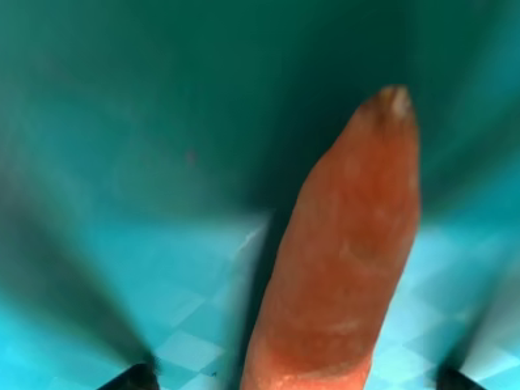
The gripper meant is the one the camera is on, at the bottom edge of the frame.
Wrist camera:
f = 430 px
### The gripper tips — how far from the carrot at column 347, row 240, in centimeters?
approx. 6.0 cm

